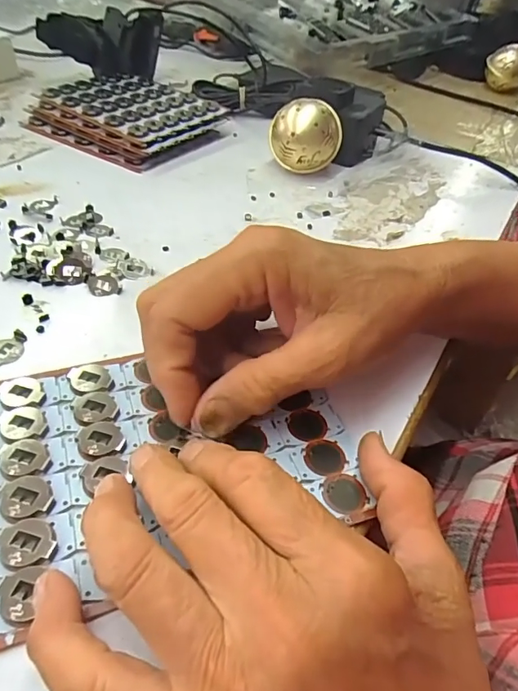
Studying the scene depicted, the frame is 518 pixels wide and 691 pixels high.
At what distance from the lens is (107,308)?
273 mm

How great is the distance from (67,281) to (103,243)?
0.046 metres

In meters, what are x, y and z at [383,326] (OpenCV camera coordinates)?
(0.052, -0.008, 0.197)

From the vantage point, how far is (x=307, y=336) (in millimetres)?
194

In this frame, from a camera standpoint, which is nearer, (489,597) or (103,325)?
(489,597)

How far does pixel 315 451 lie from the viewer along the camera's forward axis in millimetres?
212

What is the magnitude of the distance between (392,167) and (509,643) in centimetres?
38.3

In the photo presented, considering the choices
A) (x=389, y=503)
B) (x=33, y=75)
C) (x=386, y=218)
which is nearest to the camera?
(x=389, y=503)

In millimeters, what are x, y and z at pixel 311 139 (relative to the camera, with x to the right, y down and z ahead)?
(43, -169, 388)

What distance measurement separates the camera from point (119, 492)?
167mm

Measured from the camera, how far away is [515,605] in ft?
0.645

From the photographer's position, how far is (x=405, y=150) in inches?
17.89

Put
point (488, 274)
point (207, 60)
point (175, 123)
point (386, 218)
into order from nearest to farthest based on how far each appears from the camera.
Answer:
point (488, 274) → point (386, 218) → point (175, 123) → point (207, 60)

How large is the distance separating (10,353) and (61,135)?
0.897ft

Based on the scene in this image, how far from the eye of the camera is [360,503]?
195 mm

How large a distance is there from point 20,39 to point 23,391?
62.5cm

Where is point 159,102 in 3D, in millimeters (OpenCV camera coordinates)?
(-93, -228, 446)

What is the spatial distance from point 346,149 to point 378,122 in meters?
0.049

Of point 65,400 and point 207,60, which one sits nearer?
point 65,400

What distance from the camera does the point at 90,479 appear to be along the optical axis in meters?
0.190

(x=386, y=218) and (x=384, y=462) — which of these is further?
(x=386, y=218)

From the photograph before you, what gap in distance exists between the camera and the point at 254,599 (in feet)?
0.418
